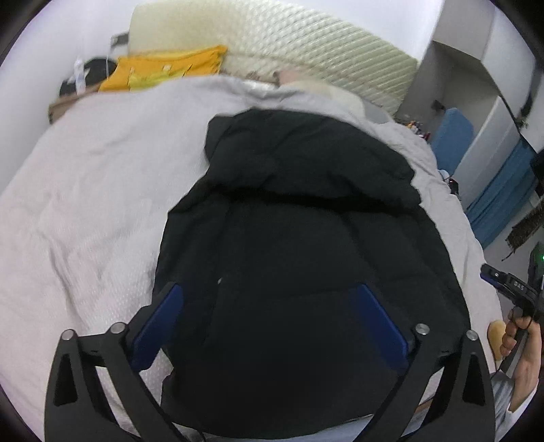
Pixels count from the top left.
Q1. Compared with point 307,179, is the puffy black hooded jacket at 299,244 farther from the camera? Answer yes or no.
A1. No.

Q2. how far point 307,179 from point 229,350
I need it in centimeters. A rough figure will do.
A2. 25 centimeters.

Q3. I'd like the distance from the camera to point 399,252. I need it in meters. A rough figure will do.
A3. 0.27 meters.

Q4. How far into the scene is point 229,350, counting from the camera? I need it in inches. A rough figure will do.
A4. 6 inches.

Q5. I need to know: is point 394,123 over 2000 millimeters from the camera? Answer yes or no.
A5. No.

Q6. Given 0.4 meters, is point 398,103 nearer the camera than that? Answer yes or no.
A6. No.

